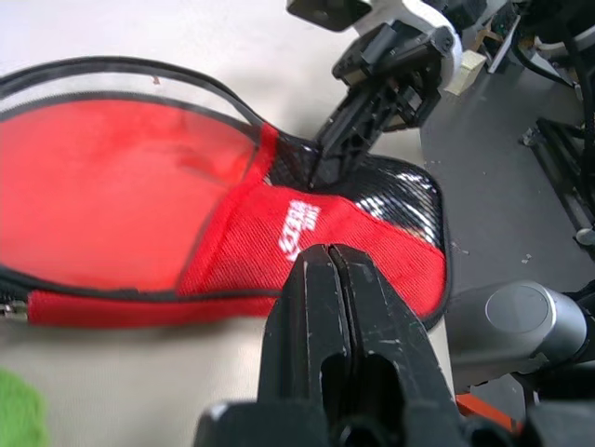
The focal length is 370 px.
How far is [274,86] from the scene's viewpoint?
13.22 inches

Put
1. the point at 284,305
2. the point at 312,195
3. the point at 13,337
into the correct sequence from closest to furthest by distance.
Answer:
the point at 284,305, the point at 13,337, the point at 312,195

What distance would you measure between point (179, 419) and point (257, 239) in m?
0.08

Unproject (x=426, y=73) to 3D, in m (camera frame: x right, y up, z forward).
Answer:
(0.070, 0.084, 0.199)

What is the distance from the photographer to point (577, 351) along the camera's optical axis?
33.6 cm

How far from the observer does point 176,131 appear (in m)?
0.23

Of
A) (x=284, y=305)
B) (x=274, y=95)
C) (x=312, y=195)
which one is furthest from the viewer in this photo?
(x=274, y=95)

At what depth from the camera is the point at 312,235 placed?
179 millimetres

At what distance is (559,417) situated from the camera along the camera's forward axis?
53mm

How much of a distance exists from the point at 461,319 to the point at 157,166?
35.0 centimetres

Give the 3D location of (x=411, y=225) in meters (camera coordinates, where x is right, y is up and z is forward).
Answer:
(0.062, 0.001, 0.200)

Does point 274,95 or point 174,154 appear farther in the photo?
point 274,95

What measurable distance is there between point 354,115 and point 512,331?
0.926 ft

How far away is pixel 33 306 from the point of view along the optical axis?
145 millimetres

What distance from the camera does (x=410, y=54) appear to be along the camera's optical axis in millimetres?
187

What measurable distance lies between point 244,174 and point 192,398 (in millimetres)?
118

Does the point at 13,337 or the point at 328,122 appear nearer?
the point at 13,337

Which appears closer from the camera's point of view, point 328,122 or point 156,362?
point 156,362

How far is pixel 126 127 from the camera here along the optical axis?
0.22 meters

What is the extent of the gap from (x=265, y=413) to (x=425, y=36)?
19.6cm

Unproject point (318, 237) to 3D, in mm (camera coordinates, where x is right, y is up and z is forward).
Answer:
(10, -5, 178)

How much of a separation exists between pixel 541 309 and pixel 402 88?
273 mm

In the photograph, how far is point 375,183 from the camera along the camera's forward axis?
215 millimetres
